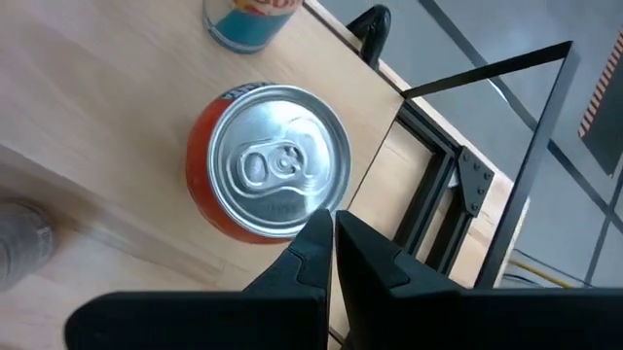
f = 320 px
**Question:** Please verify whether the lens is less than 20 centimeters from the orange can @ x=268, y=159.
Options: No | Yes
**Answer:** Yes

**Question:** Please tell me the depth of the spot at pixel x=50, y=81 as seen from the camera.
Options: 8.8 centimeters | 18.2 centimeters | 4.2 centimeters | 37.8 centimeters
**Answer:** 18.2 centimeters

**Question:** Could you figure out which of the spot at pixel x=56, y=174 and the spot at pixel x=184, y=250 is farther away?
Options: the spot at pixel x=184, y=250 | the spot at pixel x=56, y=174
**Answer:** the spot at pixel x=184, y=250

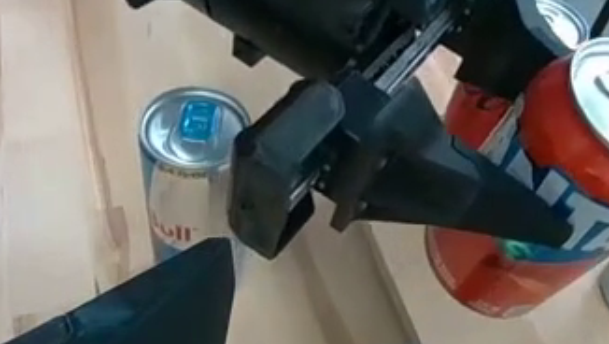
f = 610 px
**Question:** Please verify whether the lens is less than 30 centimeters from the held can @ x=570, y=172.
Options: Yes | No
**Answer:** Yes

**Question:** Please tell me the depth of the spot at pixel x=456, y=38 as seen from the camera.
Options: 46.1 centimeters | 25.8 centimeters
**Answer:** 25.8 centimeters

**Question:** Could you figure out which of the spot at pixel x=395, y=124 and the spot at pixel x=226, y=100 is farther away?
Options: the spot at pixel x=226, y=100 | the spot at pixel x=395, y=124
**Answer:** the spot at pixel x=226, y=100

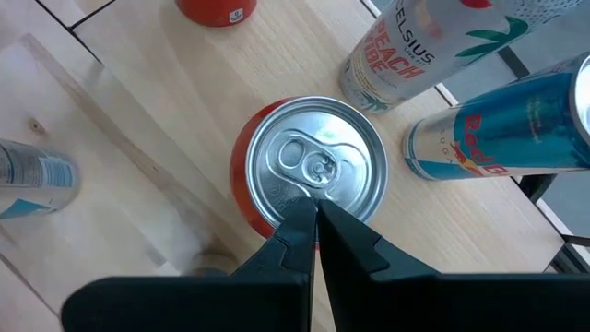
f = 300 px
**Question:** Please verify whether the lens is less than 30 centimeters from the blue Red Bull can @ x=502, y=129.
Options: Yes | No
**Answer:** Yes

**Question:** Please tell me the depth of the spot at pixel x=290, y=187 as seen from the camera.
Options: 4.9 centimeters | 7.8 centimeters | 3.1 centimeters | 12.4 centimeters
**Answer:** 12.4 centimeters

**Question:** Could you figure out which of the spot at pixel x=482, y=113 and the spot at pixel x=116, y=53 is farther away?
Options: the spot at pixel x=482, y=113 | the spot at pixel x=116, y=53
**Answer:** the spot at pixel x=116, y=53

